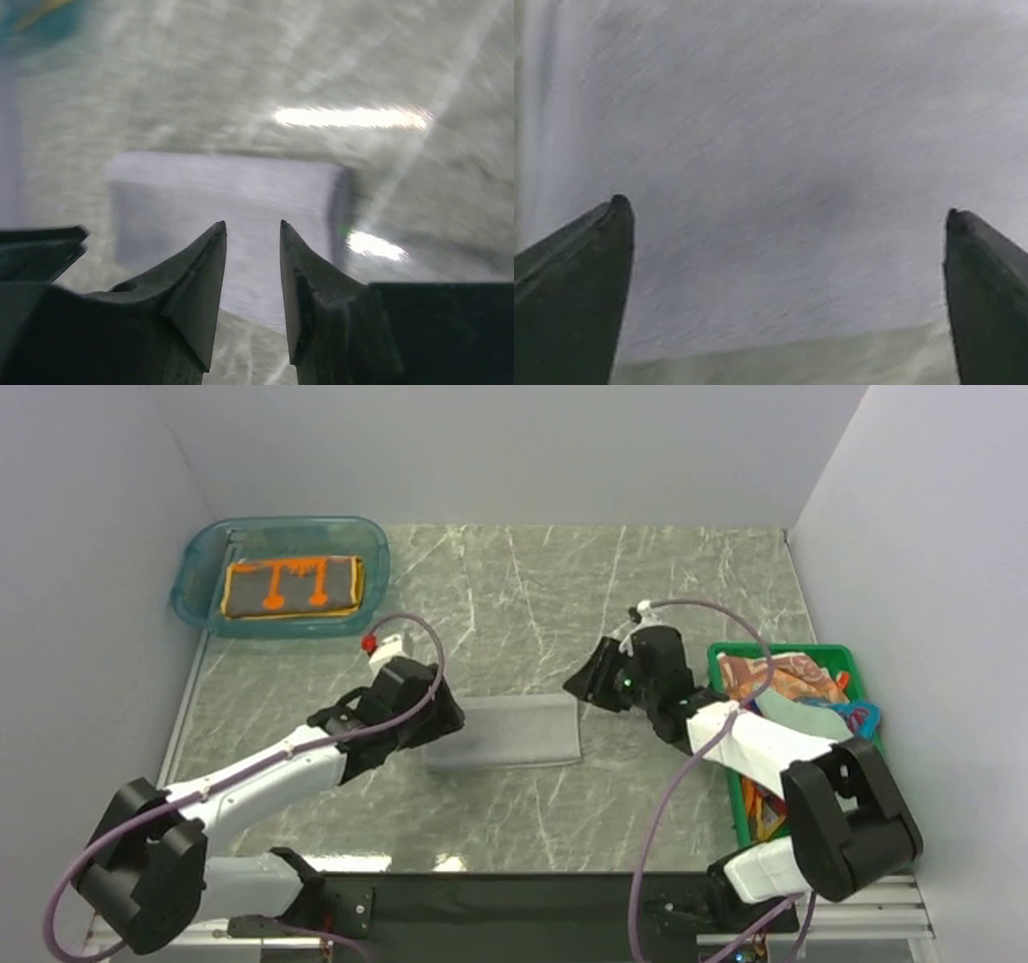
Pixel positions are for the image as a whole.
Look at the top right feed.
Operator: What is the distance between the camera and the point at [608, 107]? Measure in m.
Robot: 0.208 m
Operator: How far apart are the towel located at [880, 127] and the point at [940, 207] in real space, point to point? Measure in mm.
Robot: 37 mm
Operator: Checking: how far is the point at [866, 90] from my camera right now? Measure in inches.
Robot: 9.3 in
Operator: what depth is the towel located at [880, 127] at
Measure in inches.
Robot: 9.5 in
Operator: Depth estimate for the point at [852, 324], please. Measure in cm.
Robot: 25.5 cm
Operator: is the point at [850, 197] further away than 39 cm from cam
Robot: no
